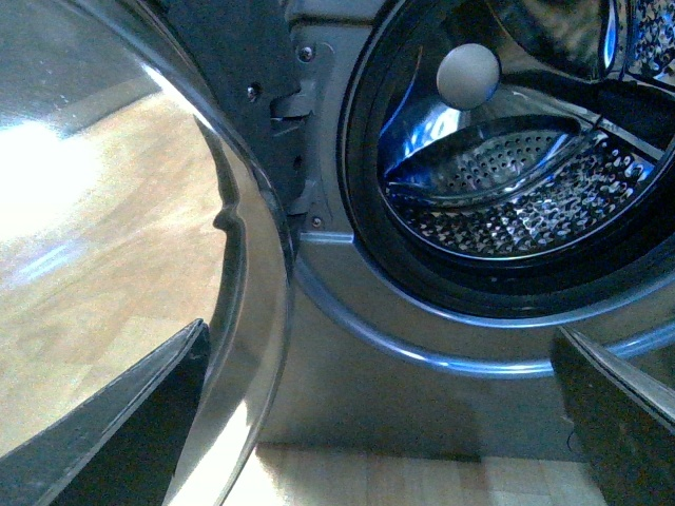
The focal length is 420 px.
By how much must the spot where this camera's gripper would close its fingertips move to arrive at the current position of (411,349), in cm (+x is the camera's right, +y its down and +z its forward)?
(7.9, 8.9, 40.0)

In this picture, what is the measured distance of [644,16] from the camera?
0.592 metres

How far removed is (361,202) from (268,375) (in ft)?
0.684

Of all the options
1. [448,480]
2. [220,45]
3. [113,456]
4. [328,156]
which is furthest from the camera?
[448,480]

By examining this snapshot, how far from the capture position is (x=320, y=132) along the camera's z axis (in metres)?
0.357

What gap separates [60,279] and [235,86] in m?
0.144

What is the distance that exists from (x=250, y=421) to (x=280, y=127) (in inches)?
7.86

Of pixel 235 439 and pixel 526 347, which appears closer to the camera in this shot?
pixel 235 439

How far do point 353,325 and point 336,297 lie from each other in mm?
40

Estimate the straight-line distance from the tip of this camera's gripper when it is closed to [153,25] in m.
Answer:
0.176

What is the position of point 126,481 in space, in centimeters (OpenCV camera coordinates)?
(-3.5, 3.6, 6.8)

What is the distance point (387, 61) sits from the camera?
32.7cm

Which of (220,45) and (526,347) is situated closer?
(220,45)

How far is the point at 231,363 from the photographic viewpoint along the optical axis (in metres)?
0.255

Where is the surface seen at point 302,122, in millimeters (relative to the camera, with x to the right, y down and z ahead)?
(-28, -107, 331)

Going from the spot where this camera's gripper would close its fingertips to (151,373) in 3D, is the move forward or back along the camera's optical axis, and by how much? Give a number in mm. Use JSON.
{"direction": "back", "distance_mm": 25}

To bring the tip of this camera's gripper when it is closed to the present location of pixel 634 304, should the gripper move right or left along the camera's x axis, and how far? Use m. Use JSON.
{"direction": "right", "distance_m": 0.306}

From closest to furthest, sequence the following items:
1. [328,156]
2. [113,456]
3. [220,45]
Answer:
[113,456] < [220,45] < [328,156]

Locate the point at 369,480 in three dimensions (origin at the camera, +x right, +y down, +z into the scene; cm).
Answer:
(4.8, 32.5, 61.5)

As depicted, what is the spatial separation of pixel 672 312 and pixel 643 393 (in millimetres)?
482

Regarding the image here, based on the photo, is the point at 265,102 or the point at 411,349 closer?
the point at 265,102

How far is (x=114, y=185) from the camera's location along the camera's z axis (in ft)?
0.649

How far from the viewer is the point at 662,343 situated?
461mm

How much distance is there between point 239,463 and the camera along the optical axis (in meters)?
0.250

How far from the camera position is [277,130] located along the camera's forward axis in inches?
11.85

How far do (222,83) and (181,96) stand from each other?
85 mm

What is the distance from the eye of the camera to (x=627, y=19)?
0.607 m
